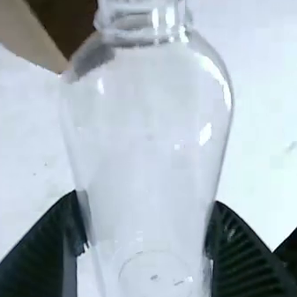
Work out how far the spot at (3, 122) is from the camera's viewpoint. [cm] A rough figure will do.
21
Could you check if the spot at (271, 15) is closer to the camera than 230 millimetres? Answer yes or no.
no
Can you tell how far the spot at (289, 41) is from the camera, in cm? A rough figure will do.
37
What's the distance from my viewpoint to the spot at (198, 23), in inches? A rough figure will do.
11
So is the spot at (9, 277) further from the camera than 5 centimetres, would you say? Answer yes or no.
yes
